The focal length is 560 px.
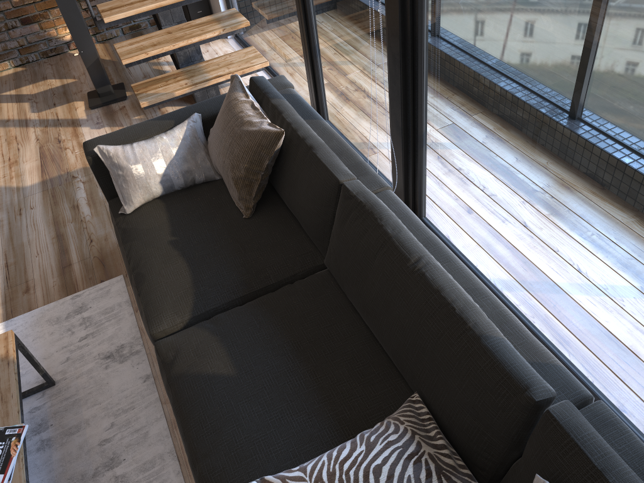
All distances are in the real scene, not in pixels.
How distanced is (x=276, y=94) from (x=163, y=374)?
1.24 metres

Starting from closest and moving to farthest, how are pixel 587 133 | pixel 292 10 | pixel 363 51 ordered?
1. pixel 587 133
2. pixel 363 51
3. pixel 292 10

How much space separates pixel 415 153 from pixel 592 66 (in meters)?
1.06

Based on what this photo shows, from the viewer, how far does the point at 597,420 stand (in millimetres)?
1293

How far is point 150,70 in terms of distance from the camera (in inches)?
168

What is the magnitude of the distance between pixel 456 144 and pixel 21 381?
2.00 m

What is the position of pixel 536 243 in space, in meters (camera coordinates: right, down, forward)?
(0.73, -0.02, 1.90)

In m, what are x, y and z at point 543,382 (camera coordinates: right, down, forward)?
(0.51, 0.30, 1.28)

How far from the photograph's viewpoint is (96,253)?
2.82 metres

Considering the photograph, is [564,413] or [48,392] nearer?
[564,413]

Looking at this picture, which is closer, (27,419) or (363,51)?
(27,419)

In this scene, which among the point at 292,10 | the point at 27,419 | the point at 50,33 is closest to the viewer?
the point at 27,419

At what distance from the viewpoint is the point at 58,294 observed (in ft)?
8.67

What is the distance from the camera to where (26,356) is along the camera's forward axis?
6.94 ft

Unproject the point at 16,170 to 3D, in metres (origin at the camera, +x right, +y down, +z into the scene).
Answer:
(-1.90, -0.49, 3.47)

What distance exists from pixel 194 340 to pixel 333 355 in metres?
0.48

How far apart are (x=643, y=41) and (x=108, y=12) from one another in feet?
11.2

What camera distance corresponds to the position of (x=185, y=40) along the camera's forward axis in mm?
3660

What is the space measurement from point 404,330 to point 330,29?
1.80 m

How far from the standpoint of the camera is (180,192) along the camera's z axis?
2.46 meters

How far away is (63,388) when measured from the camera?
2.24m

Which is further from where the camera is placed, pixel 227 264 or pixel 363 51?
pixel 363 51

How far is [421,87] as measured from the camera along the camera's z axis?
2.19 meters
